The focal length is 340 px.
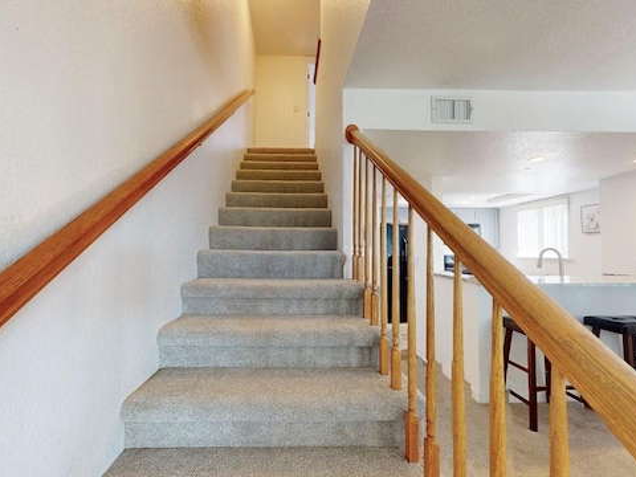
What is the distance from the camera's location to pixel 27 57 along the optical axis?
0.70 metres

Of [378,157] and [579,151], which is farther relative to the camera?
[579,151]

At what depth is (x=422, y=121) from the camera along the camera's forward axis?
2.18 m

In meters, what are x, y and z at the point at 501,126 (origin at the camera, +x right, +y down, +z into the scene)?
(1.14, -0.70, 2.22)

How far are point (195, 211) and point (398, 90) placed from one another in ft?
4.80

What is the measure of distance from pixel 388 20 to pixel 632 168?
3.56 m

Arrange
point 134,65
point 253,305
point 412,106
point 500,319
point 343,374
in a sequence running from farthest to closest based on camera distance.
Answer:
point 412,106
point 253,305
point 343,374
point 134,65
point 500,319

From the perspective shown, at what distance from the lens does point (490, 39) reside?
160cm

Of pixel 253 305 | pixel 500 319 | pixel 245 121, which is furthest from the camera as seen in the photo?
pixel 245 121

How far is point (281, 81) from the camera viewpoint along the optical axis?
565 centimetres

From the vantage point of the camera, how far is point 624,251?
3910 millimetres

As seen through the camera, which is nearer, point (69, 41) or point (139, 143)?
point (69, 41)

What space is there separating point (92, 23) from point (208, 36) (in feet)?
4.91

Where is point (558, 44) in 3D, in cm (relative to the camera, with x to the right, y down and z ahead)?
(111, -90, 166)

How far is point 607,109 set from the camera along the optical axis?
2.26 m

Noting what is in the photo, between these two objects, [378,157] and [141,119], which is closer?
[141,119]

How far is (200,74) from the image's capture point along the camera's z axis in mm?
2029

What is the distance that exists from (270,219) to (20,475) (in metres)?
2.07

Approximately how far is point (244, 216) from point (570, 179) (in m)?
3.86

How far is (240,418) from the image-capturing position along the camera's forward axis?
1.17m

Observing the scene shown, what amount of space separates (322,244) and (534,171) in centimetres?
265

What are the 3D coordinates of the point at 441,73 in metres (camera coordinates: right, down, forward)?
(0.69, -0.92, 1.96)

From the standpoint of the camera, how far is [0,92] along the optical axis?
2.07 feet
